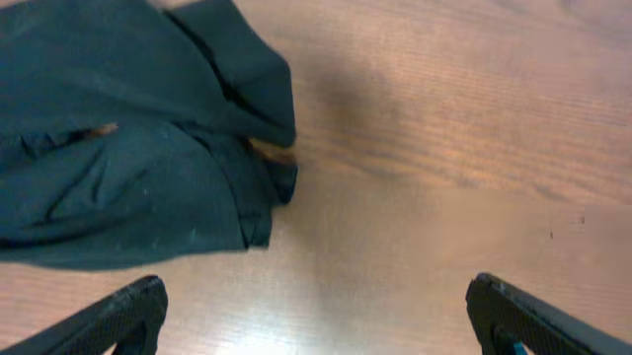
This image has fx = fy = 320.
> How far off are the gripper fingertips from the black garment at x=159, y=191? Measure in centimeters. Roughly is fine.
23 centimeters
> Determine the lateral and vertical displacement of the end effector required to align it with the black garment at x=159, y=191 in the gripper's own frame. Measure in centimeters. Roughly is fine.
14 centimeters to the left, 6 centimeters down
